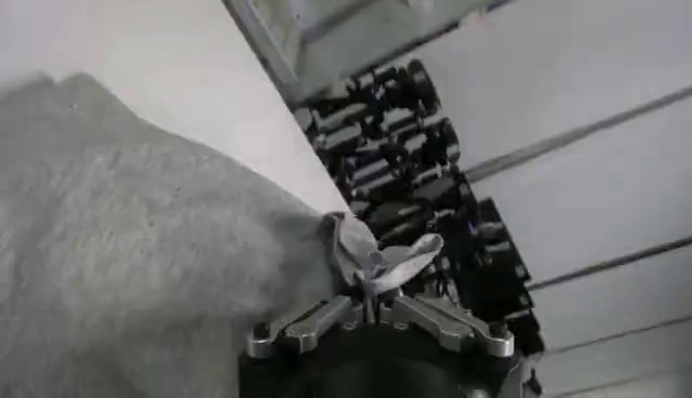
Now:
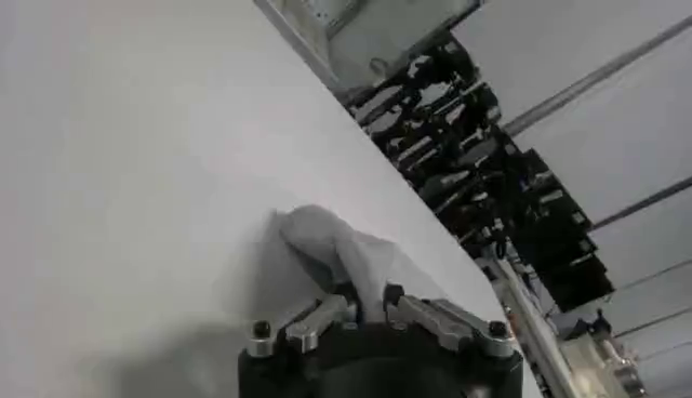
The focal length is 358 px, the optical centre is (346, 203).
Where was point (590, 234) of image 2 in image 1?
[530, 292]
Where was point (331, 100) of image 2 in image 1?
[263, 79]
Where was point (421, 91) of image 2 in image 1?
[384, 113]
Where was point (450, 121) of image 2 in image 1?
[410, 150]
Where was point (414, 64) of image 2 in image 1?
[382, 86]
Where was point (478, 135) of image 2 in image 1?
[437, 171]
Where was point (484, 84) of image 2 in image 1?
[446, 119]
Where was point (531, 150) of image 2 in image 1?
[489, 199]
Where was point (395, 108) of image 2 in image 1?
[355, 124]
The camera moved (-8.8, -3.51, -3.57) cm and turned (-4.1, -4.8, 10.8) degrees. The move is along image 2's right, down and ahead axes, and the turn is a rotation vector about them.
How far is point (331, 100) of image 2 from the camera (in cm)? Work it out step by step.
In image 1: (263, 79)
Lens distortion: small
Corrected for the turn = (263, 79) rotated by (4.1, 4.8, -10.8) degrees = (268, 68)
Disparity in x = 268 - 331 = -63 px
Pixels from centre = 268 - 346 = -78 px
Depth = (focal length * move right - pixels from centre * move ahead) / disparity = (358 * (-8.8) - (-78) * (-3.57)) / (-63) = (-3150.4 - 278.46) / (-63) = -3428.86 / (-63) = 54.4 cm
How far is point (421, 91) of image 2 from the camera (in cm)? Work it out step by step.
In image 1: (384, 113)
Lens distortion: small
Corrected for the turn = (384, 113) rotated by (4.1, 4.8, -10.8) degrees = (395, 76)
Disparity in x = 395 - 421 = -26 px
Pixels from centre = 395 - 346 = 49 px
Depth = (focal length * move right - pixels from centre * move ahead) / disparity = (358 * (-8.8) - 49 * (-3.57)) / (-26) = (-3150.4 - (-174.93)) / (-26) = -2975.47 / (-26) = 114.4 cm
